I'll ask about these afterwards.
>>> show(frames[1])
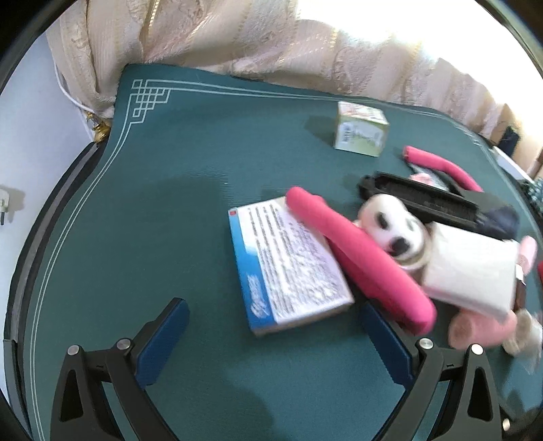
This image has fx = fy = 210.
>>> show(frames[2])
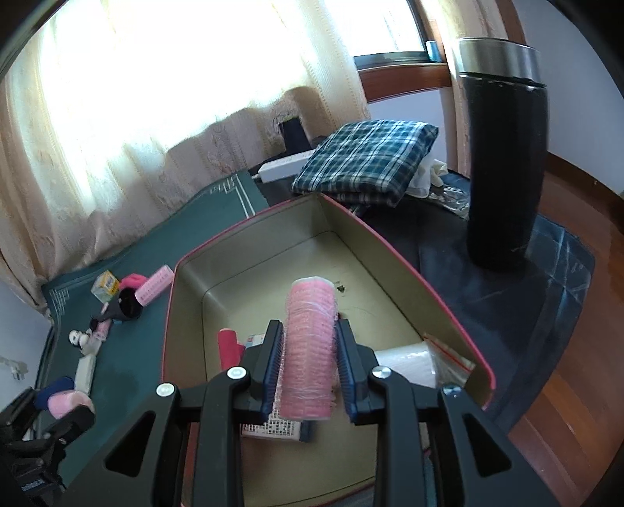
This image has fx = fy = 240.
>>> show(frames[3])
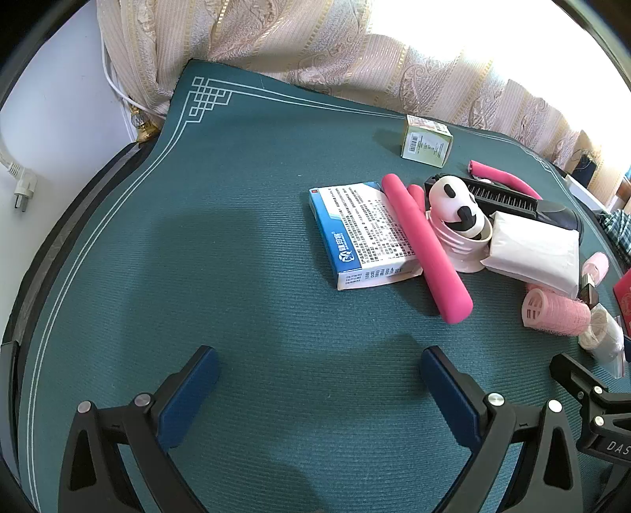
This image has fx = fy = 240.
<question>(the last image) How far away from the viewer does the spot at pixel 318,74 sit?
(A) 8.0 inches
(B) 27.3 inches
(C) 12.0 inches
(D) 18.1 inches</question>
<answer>(C) 12.0 inches</answer>
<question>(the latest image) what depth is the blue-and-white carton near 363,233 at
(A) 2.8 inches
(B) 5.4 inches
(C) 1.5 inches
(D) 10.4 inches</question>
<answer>(B) 5.4 inches</answer>
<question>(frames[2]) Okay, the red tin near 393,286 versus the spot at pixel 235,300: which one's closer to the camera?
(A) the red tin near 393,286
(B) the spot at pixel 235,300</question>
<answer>(A) the red tin near 393,286</answer>
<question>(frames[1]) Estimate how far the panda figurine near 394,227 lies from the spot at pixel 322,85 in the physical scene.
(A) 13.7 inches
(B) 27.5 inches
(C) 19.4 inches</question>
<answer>(A) 13.7 inches</answer>
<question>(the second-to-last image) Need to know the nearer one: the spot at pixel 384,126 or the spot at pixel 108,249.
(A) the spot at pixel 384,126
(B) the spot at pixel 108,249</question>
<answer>(A) the spot at pixel 384,126</answer>
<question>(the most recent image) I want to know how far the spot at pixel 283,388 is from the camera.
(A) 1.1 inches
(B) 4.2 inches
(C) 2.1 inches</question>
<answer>(B) 4.2 inches</answer>
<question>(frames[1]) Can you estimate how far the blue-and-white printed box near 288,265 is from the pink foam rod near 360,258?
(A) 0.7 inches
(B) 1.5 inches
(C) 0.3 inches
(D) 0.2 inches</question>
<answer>(B) 1.5 inches</answer>
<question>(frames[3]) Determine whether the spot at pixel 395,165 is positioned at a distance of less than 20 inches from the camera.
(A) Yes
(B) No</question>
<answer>(A) Yes</answer>
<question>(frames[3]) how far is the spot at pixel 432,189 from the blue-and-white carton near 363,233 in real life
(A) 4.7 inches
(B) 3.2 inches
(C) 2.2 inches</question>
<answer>(C) 2.2 inches</answer>
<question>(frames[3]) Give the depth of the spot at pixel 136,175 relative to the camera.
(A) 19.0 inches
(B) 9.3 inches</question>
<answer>(B) 9.3 inches</answer>
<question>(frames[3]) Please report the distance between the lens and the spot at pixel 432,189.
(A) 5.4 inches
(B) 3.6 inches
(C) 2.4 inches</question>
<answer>(A) 5.4 inches</answer>
